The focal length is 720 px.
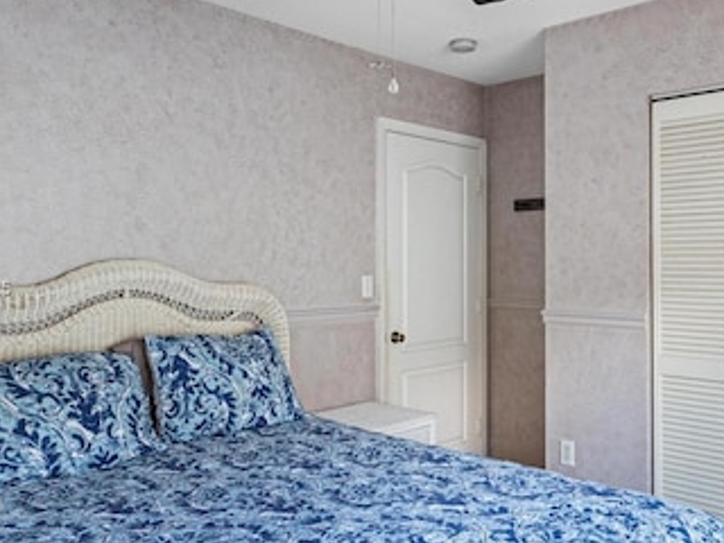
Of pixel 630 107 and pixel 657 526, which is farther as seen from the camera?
pixel 630 107

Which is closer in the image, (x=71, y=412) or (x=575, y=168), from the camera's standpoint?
(x=71, y=412)

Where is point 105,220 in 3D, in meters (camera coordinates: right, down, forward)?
(-0.93, -0.19, 2.80)

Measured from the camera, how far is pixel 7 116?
2.58m

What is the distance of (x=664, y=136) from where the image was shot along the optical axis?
9.34 ft

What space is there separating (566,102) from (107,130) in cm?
190

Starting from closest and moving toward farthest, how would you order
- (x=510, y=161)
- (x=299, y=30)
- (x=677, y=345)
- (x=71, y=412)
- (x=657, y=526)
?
1. (x=657, y=526)
2. (x=71, y=412)
3. (x=677, y=345)
4. (x=299, y=30)
5. (x=510, y=161)

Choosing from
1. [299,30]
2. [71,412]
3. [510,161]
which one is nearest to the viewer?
[71,412]

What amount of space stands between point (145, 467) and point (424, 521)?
3.23 feet

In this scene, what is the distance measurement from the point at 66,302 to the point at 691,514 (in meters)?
2.13

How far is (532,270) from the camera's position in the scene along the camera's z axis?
13.4ft

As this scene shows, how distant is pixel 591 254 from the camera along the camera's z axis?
309 cm

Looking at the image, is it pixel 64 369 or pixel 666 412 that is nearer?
pixel 64 369

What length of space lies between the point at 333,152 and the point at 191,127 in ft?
2.46

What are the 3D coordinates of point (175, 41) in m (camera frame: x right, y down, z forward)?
(-0.72, -0.91, 2.99)

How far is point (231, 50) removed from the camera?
10.4 ft

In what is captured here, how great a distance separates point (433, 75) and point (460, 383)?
177 centimetres

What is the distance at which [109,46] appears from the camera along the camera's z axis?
2.81 m

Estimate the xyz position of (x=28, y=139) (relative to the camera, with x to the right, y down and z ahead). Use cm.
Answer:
(-112, -45, 262)

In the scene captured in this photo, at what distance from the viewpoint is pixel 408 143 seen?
388 cm

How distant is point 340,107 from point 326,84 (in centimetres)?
13

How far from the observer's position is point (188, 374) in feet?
8.66

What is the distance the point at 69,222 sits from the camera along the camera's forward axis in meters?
2.71
